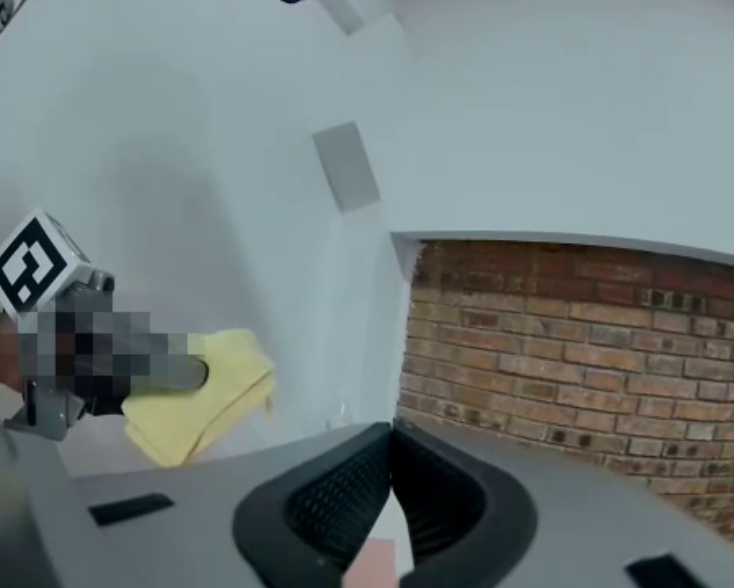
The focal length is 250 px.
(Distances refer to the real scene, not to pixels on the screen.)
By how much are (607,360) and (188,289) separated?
0.984 m

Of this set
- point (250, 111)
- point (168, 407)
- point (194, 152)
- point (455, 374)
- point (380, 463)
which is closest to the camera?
point (380, 463)

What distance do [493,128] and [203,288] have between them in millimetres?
794

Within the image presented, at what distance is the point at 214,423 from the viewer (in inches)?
7.02

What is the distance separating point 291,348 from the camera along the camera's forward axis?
632 mm

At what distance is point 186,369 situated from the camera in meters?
0.170

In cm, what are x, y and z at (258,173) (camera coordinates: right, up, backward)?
(-24.8, 27.1, -51.2)

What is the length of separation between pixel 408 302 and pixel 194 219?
62.8 cm

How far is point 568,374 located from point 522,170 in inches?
21.55

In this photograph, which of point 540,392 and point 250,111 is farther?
point 540,392

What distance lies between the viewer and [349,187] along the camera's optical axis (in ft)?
2.193

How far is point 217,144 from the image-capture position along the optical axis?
0.422 meters

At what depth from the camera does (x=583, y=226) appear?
425 millimetres

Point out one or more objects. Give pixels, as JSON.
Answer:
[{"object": "brick wall", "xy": [625, 361]}]

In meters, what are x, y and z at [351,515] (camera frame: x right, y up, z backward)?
(-0.007, -0.083, -0.074)

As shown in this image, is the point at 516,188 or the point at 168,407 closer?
the point at 168,407

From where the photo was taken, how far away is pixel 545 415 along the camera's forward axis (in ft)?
1.763

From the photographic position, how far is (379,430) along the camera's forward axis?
0.318 ft
